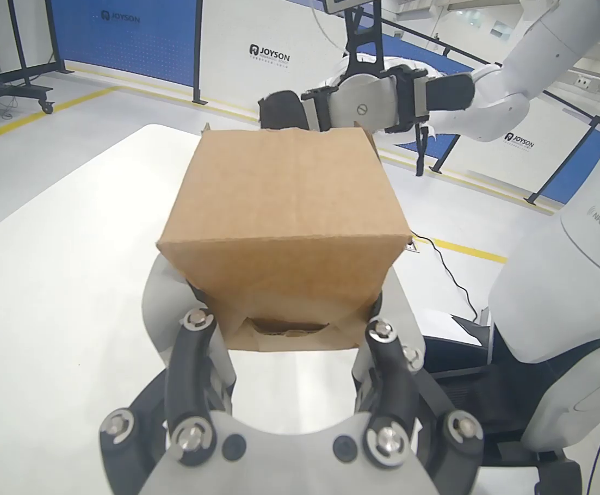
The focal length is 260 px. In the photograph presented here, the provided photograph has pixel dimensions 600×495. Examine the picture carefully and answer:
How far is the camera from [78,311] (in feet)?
0.857

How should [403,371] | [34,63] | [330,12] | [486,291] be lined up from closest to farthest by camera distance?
[403,371] < [330,12] < [486,291] < [34,63]

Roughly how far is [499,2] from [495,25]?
0.465 meters

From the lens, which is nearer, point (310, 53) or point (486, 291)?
point (486, 291)

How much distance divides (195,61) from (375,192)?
3.396 meters

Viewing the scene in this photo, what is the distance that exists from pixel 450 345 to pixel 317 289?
79.6 centimetres

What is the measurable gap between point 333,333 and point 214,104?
341.1 cm

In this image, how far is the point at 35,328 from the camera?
0.233m

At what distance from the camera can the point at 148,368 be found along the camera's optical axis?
24.3 cm

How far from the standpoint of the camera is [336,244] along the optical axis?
77 millimetres

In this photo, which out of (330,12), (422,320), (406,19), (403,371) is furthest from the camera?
(406,19)

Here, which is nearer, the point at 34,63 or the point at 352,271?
the point at 352,271

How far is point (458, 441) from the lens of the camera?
2.47 inches

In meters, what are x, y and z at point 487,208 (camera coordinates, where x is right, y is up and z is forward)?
(1.946, 0.406, 2.722)

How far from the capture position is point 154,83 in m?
2.820

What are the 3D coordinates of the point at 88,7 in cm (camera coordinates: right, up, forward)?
(-206.4, 236.2, 235.4)

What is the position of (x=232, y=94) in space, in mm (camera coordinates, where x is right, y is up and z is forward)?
(-736, 1672, 2879)

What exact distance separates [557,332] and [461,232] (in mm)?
2078

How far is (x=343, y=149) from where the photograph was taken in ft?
0.348

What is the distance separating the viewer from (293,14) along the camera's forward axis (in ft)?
7.898

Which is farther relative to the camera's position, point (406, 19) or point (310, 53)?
point (406, 19)

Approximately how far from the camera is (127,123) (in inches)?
82.36

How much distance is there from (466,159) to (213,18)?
3.165m
